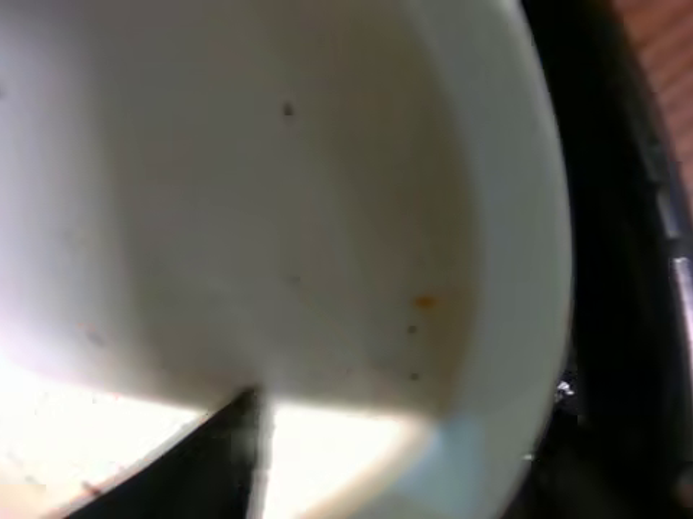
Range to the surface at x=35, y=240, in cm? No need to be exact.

approximately 10 cm

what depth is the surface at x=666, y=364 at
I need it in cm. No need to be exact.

approximately 7 cm

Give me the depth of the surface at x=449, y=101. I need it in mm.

approximately 69 mm

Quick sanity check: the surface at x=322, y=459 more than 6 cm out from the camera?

yep

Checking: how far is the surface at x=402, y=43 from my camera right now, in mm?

approximately 68 mm

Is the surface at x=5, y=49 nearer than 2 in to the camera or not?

nope

